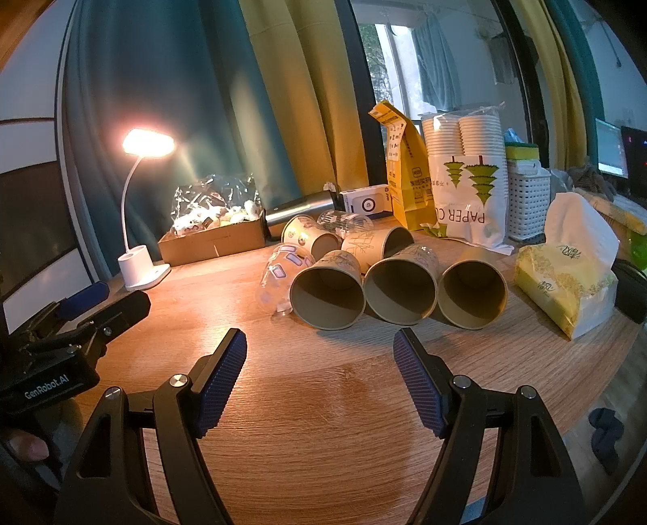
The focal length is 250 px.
Prompt: Which has the larger depth value, the surface at (x=316, y=229) or the surface at (x=340, y=290)?
Response: the surface at (x=316, y=229)

Prompt: Can you measure the yellow bag @ (x=404, y=173) to the surface at (x=160, y=320)?
Response: 49.0 centimetres

Prompt: How far off is the surface at (x=458, y=106) from whoever took this picture?
Response: 108.6 centimetres

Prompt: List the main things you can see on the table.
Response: Lamp, cardboard box, paper cups, plastic cups, metal flask, bags, white basket, tissue pack

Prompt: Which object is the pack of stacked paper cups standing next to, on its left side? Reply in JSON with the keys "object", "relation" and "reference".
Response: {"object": "pack of stacked paper cups", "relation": "next to", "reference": "yellow paper bag"}

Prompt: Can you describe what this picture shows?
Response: Black gripper jaws reach towards a wooden table holding paper cups lying on their sides, a lit white lamp, a pack of tissues and other items, with curtains and a window behind.

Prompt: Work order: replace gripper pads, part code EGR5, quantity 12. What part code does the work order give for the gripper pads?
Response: The part code for the gripper pads is EGR5.

